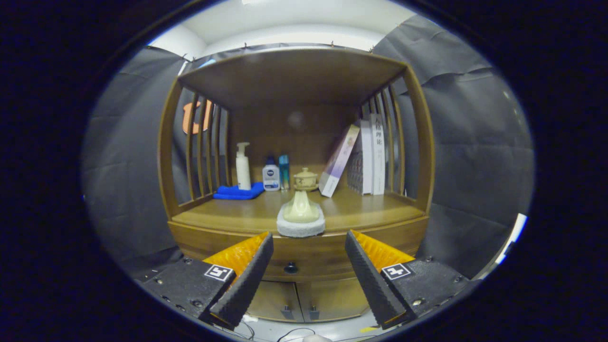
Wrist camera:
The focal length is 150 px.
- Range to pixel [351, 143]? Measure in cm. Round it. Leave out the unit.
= 41
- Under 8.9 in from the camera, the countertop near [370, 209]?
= No
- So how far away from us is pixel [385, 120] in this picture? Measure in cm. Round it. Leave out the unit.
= 37
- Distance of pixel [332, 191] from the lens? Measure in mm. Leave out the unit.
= 419
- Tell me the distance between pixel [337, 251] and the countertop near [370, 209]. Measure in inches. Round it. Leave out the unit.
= 5
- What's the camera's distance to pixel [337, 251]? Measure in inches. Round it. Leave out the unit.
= 8
